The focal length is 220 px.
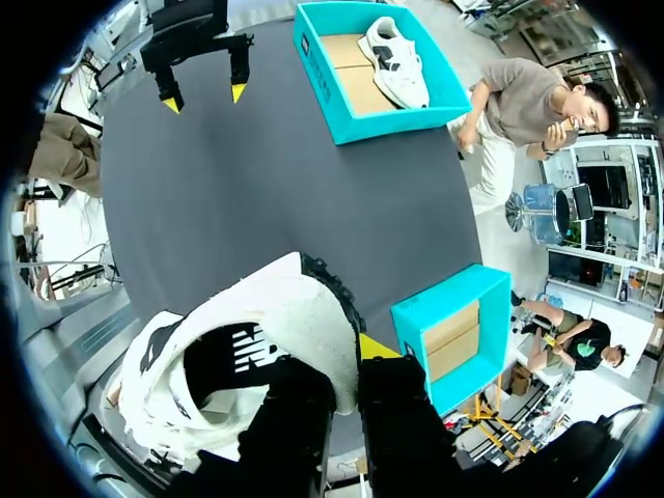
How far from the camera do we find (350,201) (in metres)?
0.459

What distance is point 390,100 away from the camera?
1.429 feet

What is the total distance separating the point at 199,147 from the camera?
358 millimetres

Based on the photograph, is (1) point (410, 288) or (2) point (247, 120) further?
(1) point (410, 288)

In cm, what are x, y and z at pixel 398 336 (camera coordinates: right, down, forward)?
(13.0, 21.0, 52.6)

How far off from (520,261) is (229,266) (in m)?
2.437

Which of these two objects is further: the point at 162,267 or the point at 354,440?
the point at 354,440

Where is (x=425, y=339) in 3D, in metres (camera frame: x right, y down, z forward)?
(0.222, 0.242, 0.566)

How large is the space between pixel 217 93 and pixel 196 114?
0.230ft

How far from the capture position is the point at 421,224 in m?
0.508

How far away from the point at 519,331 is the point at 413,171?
2494 millimetres

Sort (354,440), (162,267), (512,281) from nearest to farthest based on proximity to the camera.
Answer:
(162,267), (354,440), (512,281)

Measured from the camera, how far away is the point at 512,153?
0.834 m

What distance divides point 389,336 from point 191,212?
566mm

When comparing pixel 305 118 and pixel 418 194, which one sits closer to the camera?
pixel 305 118

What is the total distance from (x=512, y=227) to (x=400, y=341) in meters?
1.851

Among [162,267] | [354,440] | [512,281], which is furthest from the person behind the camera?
[512,281]

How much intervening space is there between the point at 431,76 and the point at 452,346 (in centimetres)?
78.3

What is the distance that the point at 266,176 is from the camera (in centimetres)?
40.9

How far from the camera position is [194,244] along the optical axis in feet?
1.279

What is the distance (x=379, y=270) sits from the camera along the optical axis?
0.499 m

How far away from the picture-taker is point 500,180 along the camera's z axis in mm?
892

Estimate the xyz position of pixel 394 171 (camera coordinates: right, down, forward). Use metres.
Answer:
(0.107, -0.194, 0.472)
